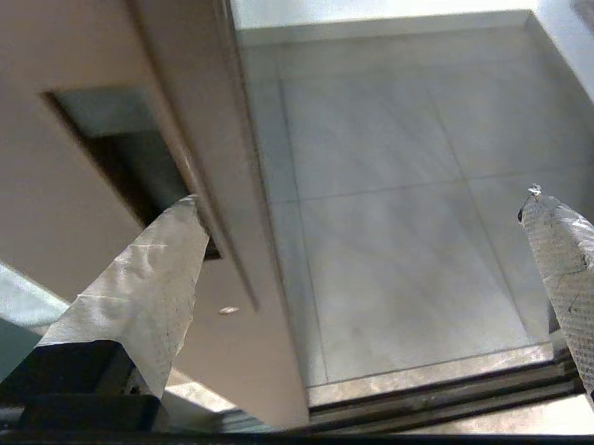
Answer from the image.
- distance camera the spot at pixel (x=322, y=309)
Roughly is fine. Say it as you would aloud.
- forty-seven inches
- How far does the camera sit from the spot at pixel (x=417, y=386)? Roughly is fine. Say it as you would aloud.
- forty-two inches
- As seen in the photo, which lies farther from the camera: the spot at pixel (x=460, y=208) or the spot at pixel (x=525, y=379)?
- the spot at pixel (x=460, y=208)
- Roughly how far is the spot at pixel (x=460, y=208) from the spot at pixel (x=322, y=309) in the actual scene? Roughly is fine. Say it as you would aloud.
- twenty-three inches
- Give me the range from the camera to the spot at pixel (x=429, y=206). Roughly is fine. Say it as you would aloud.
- fifty-three inches
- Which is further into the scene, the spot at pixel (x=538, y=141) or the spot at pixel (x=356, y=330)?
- the spot at pixel (x=538, y=141)
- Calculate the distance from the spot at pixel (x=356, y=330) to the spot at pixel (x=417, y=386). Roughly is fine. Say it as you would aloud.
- nine inches
